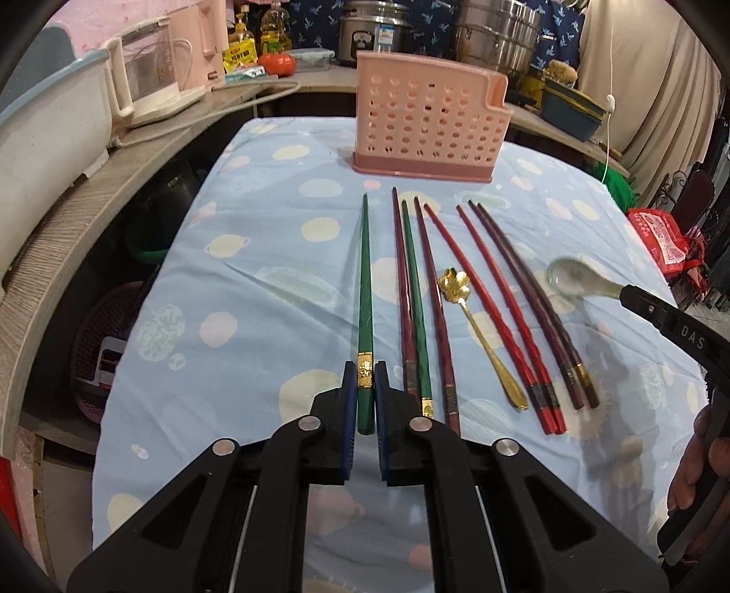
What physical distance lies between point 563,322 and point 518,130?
728 mm

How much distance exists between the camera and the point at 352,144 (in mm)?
358

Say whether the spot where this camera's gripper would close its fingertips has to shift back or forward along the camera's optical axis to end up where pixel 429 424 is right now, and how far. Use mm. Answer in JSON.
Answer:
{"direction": "back", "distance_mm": 58}

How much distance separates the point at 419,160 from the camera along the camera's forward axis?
297 mm

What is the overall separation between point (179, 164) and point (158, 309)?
16.68 inches

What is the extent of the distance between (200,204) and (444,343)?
0.984 ft

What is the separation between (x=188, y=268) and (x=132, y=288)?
356 millimetres

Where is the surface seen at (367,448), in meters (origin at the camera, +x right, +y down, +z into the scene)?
(0.001, 0.086, 0.142)

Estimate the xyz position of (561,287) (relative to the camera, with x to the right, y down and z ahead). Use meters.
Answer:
(0.187, -0.008, 0.221)

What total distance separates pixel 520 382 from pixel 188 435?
0.730 ft

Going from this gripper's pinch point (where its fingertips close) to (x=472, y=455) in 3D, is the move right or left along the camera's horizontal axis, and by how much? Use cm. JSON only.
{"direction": "right", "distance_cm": 3.0}

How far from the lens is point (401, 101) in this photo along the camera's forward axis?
9.38 inches

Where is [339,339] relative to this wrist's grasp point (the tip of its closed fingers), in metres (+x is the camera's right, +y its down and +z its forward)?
(-0.017, -0.006, 0.052)

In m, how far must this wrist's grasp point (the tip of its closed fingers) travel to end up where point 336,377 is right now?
0.043

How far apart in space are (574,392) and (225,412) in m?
0.243

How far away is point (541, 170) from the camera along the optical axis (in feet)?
1.245

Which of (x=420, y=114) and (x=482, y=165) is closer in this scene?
(x=420, y=114)

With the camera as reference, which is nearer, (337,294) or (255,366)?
(255,366)

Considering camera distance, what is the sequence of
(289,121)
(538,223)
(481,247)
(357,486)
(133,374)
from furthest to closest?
(289,121) → (538,223) → (481,247) → (133,374) → (357,486)

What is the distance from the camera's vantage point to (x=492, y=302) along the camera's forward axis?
0.665 ft

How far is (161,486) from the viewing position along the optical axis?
0.108 meters

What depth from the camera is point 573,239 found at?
269 millimetres

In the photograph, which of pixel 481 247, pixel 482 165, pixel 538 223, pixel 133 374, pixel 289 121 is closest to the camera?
pixel 133 374

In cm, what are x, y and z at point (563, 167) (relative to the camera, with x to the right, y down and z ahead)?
(40.2, -26.0, 42.0)

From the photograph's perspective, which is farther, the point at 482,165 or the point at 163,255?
the point at 163,255

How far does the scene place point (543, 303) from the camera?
0.684 ft

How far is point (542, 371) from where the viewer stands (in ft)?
0.555
